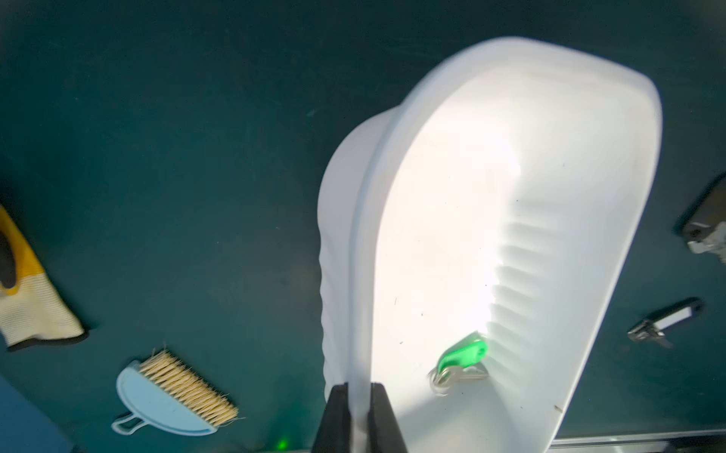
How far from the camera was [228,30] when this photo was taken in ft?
0.489

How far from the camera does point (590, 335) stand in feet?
0.501

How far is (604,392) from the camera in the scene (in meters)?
0.292

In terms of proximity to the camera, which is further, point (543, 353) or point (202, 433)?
point (202, 433)

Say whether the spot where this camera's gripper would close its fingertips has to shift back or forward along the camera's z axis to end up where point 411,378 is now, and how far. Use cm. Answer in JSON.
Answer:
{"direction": "forward", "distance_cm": 10.1}

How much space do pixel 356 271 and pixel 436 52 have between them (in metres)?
0.150

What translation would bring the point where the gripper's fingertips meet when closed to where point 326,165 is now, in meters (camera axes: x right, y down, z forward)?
(-0.024, -0.099, 0.087)

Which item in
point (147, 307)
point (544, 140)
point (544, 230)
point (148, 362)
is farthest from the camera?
point (148, 362)

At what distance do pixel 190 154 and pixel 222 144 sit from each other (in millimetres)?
25

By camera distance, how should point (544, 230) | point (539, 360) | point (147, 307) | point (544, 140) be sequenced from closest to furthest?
point (544, 140), point (544, 230), point (539, 360), point (147, 307)

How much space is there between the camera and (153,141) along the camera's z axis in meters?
0.177

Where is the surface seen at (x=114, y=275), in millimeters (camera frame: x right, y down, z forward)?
(-220, 31, 228)

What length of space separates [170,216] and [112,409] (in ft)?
0.954

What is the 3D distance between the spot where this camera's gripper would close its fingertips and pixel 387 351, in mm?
86

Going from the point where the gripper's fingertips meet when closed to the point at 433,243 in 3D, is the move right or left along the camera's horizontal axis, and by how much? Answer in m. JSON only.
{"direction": "right", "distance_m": 0.048}

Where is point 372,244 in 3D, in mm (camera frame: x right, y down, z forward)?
(3, 1, 64)

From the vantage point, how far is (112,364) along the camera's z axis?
28.1cm

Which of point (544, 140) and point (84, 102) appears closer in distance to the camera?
point (544, 140)

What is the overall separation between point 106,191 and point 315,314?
7.48 inches

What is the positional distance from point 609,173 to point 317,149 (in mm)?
163

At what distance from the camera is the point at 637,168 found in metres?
0.113

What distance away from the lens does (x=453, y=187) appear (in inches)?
5.93

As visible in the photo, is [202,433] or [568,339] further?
[202,433]

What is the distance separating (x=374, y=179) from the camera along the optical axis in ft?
0.202

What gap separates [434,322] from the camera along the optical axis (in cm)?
18.7

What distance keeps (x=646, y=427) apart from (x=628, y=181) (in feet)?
1.320

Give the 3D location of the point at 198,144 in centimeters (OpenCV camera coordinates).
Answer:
(-11.3, -6.2, 17.8)
